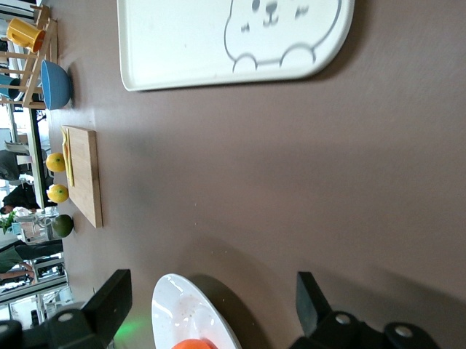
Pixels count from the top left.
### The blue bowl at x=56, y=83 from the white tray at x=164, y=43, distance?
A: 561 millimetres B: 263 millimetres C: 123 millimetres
A

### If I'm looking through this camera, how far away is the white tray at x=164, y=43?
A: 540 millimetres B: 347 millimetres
B

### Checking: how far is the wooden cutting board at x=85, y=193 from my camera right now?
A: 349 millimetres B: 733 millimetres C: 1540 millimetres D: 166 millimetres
B

